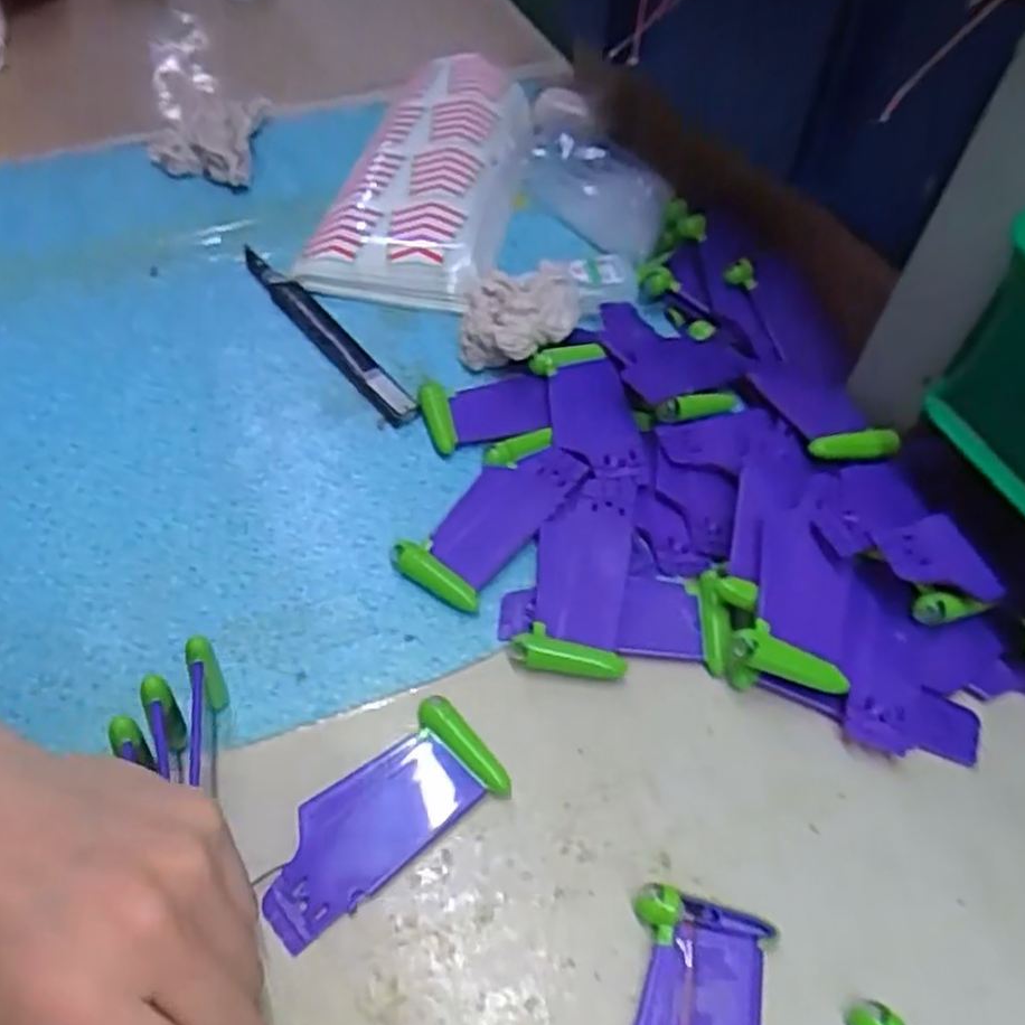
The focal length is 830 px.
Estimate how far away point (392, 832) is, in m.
0.279
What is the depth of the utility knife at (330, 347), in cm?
42.7
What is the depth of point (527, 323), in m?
0.400
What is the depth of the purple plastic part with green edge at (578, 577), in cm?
34.1
